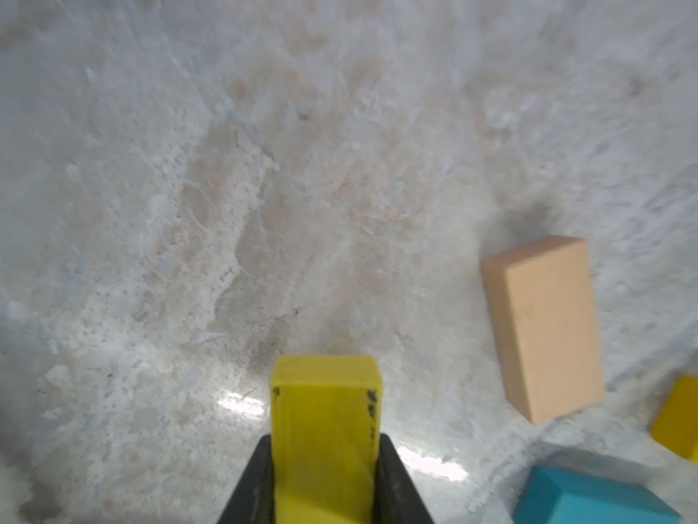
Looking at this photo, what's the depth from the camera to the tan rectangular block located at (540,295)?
4.0 inches
